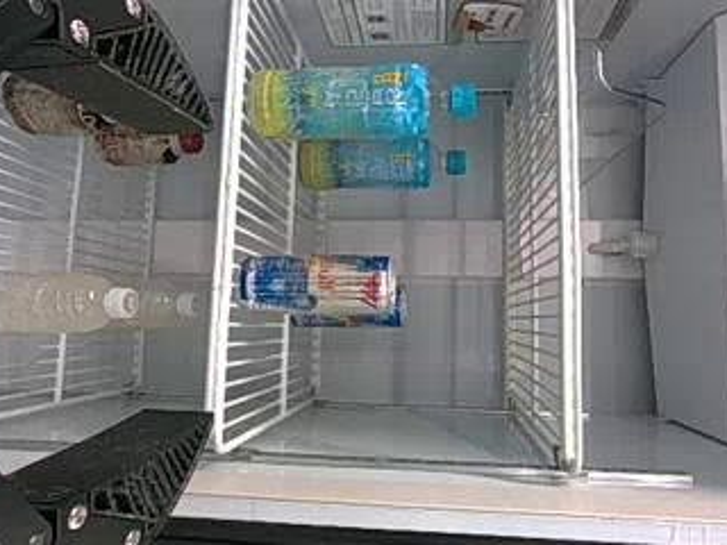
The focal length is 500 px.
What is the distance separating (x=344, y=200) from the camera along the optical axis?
2.524ft

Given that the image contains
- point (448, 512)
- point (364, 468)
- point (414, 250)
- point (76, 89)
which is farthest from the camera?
point (414, 250)

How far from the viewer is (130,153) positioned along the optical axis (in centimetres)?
65.7

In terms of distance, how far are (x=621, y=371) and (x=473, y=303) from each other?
23.0cm

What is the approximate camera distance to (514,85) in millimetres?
689

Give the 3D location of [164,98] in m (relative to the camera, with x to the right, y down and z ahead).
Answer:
(-0.059, -0.052, 0.149)

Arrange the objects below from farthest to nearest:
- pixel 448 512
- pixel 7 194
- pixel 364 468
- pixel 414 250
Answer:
pixel 414 250 → pixel 7 194 → pixel 364 468 → pixel 448 512

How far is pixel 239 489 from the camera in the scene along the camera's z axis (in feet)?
1.19

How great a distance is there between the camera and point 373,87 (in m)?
0.43

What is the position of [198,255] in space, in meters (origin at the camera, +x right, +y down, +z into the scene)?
(-0.257, -0.027, 0.791)

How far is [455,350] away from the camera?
0.72 m

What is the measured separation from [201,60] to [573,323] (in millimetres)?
583

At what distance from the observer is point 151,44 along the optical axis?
13.6 cm

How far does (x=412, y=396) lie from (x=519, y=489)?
0.36 m

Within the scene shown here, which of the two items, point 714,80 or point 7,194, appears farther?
point 7,194

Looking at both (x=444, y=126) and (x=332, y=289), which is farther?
(x=444, y=126)

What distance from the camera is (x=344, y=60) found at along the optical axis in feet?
2.16

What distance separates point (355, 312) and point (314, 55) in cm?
39.3

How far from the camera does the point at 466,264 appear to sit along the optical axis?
28.44 inches

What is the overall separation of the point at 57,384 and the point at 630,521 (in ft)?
2.11

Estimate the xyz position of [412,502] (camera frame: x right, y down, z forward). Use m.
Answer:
(0.034, 0.157, 0.333)

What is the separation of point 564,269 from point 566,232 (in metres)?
0.03

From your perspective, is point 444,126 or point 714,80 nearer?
point 714,80
